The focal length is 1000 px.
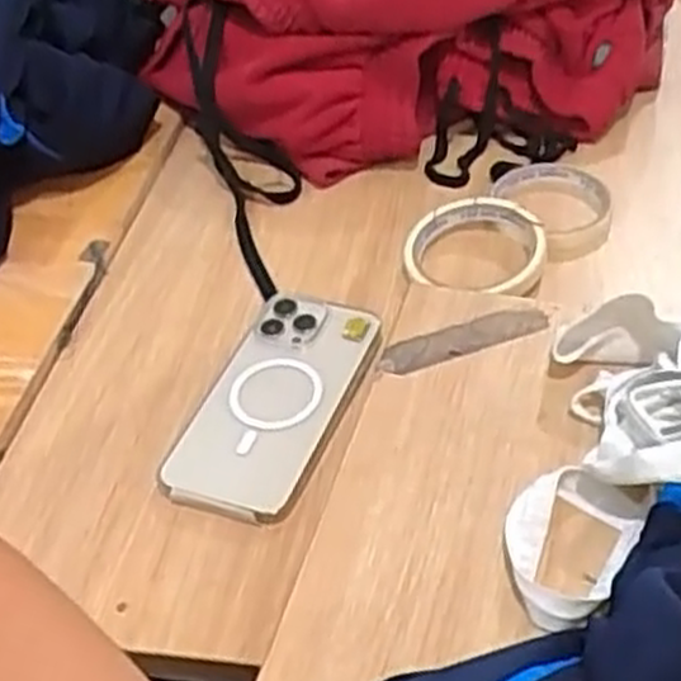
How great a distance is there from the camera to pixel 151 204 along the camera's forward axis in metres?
0.741

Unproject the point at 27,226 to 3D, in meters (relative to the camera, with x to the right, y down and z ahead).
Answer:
(-0.225, -0.082, 0.736)

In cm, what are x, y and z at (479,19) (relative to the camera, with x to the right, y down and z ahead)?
(10.2, -23.5, 72.5)

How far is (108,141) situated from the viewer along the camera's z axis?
758mm

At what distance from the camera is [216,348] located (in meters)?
0.617

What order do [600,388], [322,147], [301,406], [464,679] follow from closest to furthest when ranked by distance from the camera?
1. [464,679]
2. [600,388]
3. [301,406]
4. [322,147]

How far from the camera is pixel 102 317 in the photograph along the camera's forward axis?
2.142ft

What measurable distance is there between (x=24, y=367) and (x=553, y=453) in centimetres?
33.0

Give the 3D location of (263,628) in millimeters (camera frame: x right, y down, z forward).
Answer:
(-38, 141, 491)

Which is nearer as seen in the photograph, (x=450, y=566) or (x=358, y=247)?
(x=450, y=566)

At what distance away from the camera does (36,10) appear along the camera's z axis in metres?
0.754

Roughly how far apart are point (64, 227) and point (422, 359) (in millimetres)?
311

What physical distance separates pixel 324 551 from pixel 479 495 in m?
0.080

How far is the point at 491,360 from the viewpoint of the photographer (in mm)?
548

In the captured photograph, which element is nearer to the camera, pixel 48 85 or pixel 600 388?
pixel 600 388

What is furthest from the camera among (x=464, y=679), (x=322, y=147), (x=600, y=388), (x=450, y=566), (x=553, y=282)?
(x=322, y=147)

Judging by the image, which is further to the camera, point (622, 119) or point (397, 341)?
point (622, 119)

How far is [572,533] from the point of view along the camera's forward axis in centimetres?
46.2

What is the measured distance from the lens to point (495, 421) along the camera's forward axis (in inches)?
20.05

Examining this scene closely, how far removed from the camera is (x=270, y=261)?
686mm

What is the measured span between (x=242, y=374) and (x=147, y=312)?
0.092 m

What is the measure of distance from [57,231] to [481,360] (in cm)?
34.4

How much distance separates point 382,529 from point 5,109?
0.399 metres
